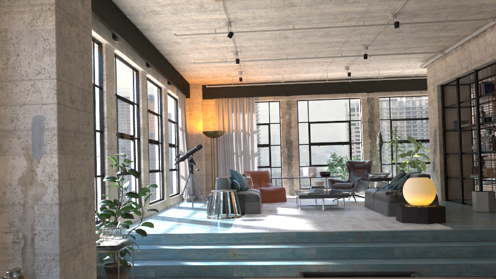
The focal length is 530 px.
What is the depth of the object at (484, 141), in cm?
1061.9
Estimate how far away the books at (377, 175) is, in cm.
1101.2
